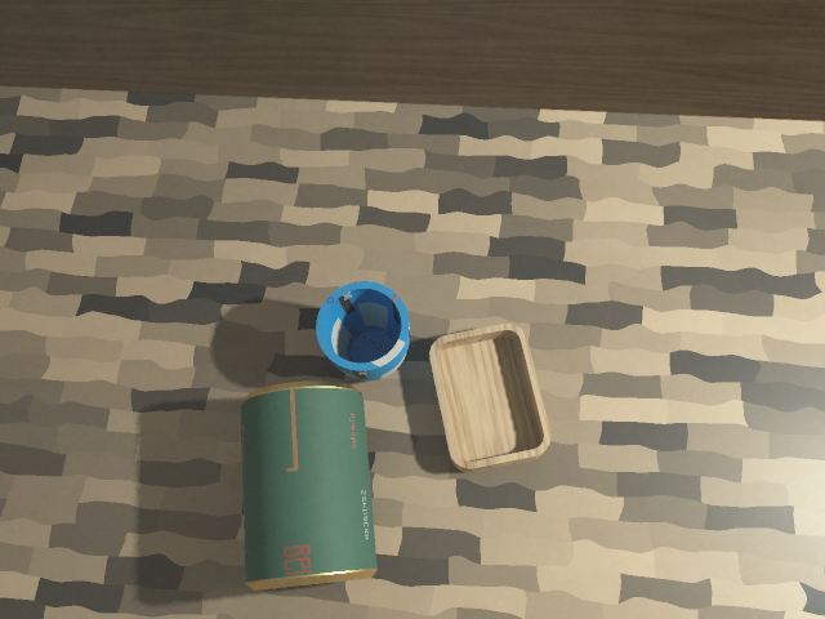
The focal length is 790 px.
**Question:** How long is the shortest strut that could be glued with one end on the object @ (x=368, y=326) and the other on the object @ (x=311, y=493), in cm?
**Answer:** 0.6

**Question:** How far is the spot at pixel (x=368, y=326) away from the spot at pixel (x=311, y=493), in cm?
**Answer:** 13.3

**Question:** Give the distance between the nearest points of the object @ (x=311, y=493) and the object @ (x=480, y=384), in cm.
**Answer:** 4.6

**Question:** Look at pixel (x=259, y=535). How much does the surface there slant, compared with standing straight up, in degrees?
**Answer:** 52

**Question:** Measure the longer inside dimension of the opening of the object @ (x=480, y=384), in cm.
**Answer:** 7.7

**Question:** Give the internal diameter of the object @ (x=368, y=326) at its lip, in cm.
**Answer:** 4.6

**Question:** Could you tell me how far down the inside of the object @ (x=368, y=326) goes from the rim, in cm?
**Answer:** 5.9

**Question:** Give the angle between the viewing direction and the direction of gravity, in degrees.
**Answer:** 19

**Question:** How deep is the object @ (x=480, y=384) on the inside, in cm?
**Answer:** 1.6

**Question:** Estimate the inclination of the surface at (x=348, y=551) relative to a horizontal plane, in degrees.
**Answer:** 43

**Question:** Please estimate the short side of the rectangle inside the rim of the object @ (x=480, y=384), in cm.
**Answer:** 5.5

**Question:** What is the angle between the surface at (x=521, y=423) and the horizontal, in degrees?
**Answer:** 0

